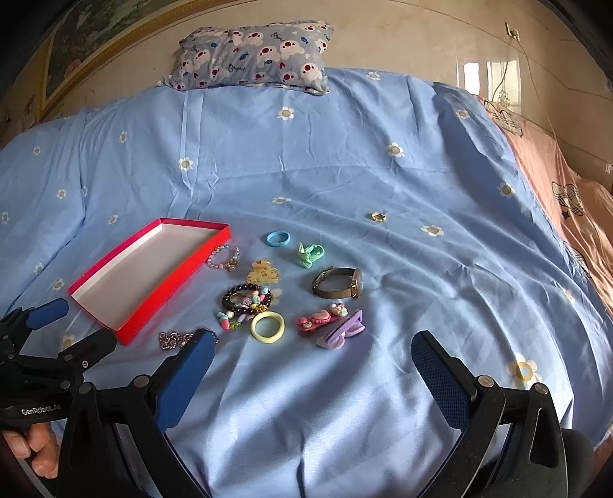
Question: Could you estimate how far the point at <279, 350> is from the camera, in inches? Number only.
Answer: 8.3

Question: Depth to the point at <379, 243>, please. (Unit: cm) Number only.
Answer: 35.6

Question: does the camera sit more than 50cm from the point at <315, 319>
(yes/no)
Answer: no

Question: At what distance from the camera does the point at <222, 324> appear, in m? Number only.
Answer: 0.242

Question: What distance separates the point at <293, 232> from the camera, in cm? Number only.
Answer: 39.8

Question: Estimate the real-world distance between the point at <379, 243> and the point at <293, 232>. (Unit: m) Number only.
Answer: 0.143

